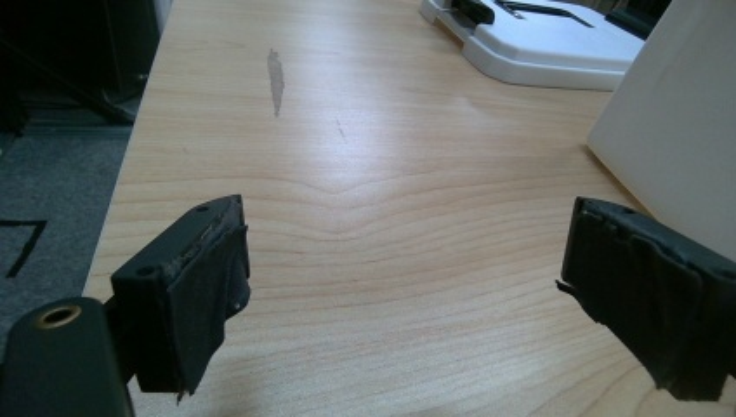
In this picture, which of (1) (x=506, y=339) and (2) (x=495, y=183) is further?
(2) (x=495, y=183)

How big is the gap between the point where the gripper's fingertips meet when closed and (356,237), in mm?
46

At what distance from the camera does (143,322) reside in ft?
0.205

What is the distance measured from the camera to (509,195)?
200 mm

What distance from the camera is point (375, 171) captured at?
19.2cm

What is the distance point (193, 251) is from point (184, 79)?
188mm

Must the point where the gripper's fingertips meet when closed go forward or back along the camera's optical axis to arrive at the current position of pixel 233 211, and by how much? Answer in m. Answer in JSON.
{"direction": "back", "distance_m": 0.026}

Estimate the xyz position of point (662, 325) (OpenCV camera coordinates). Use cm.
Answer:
(5.3, 2.1, 6.8)

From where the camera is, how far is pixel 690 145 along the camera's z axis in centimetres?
19.0

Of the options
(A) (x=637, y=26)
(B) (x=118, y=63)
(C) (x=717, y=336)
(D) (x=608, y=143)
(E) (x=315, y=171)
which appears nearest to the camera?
(C) (x=717, y=336)

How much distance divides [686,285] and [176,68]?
0.256 m

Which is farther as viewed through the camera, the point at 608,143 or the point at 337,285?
the point at 608,143

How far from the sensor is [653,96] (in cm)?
20.7

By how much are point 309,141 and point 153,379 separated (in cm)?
14.8

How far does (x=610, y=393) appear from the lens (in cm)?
12.7

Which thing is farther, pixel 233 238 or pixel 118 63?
pixel 118 63

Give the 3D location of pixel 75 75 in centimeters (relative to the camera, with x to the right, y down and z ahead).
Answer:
(-82.8, -37.7, 105.7)

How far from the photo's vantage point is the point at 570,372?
13.0 cm

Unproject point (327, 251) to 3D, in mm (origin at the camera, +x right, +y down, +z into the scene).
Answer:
(-16, 17, 148)

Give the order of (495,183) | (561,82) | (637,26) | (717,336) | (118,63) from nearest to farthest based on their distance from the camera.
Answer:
(717,336) < (495,183) < (561,82) < (637,26) < (118,63)

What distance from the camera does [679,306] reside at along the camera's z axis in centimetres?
6.4

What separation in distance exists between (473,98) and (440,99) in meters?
0.030

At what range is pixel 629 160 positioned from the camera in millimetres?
221

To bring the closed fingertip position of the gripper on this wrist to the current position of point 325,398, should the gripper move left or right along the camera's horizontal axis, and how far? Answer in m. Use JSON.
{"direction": "left", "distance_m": 0.022}

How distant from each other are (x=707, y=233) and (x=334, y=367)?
0.193 meters

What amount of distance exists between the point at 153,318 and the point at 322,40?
0.939 ft

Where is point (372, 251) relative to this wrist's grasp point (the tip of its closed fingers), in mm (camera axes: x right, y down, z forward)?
(-8, 10, 40)
